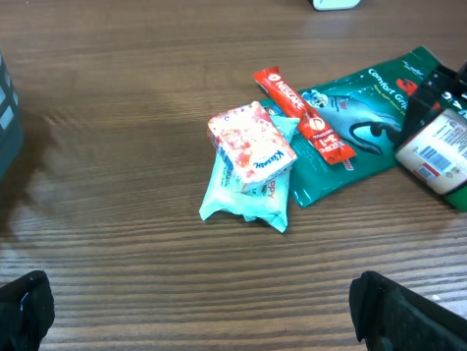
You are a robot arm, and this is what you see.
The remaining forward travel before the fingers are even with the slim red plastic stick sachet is twenty-five centimetres.
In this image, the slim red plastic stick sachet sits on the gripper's right.
